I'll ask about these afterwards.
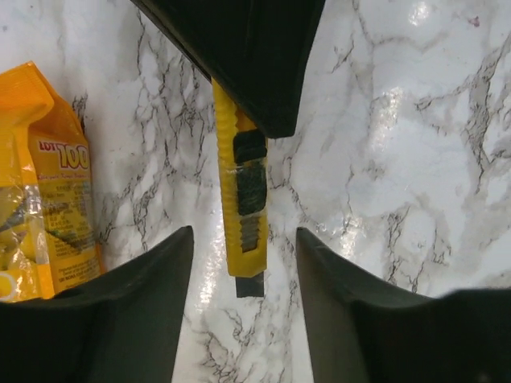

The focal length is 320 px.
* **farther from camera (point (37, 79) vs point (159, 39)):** point (159, 39)
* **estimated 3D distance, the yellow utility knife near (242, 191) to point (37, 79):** 17.5 centimetres
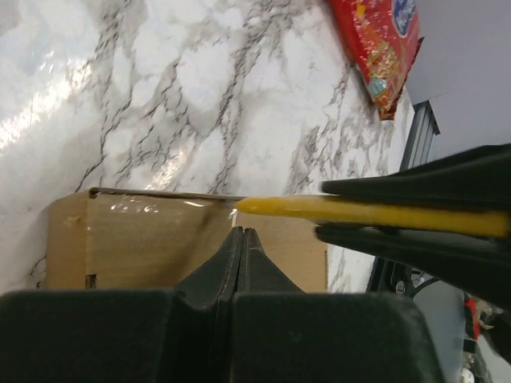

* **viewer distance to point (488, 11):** 49.3 centimetres
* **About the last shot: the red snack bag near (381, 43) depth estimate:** 40.3 centimetres
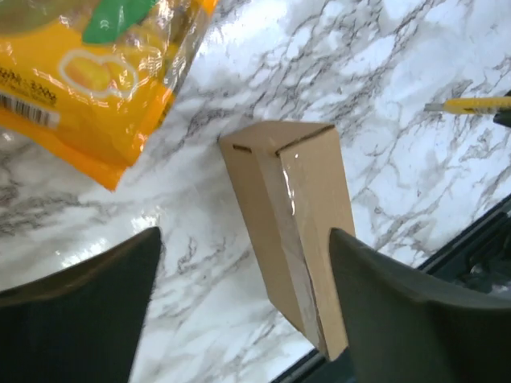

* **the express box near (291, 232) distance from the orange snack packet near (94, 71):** 15.0 centimetres
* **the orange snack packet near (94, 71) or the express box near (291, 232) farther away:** the express box
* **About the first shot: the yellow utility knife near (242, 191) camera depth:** 13.9 centimetres
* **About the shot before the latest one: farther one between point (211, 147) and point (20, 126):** point (211, 147)
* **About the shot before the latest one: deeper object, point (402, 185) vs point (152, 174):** point (152, 174)
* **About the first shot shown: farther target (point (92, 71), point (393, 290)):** point (92, 71)
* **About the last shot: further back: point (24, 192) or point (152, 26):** point (24, 192)
